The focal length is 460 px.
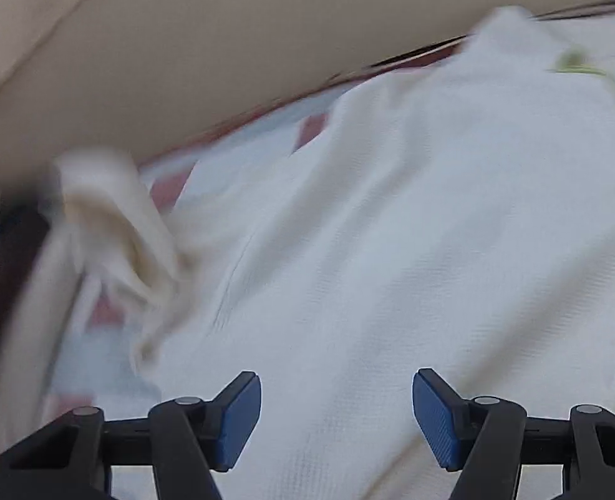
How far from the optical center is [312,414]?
22.0 cm

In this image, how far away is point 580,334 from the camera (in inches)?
6.50

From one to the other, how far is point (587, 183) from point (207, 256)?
0.270m

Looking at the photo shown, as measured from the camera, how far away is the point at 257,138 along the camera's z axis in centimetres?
45.3

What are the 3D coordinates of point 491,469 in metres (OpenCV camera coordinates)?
(0.030, 0.035, 0.066)

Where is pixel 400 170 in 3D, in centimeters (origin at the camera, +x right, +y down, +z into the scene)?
(5.9, -5.1, 29.2)

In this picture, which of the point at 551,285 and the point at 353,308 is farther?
the point at 353,308

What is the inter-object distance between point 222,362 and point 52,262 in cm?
28.4

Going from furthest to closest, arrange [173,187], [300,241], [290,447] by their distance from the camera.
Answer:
[173,187] > [300,241] > [290,447]

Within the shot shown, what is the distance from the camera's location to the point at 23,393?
14.82 inches

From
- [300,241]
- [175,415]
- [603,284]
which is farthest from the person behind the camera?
[300,241]

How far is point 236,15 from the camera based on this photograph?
38.0 centimetres

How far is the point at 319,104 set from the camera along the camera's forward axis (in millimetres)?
427

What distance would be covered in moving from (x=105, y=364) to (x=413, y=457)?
0.897ft

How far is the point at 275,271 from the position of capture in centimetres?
30.4

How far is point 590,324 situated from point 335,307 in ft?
0.444

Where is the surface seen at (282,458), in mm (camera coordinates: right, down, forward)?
(-13, 100, 211)

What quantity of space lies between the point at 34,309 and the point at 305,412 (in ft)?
1.126

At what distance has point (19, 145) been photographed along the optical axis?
1.773 feet

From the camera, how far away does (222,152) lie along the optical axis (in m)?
0.476

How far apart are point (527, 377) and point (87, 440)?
16.1 cm

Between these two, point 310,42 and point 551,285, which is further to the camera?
point 310,42

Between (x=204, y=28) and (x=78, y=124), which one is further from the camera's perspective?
(x=78, y=124)
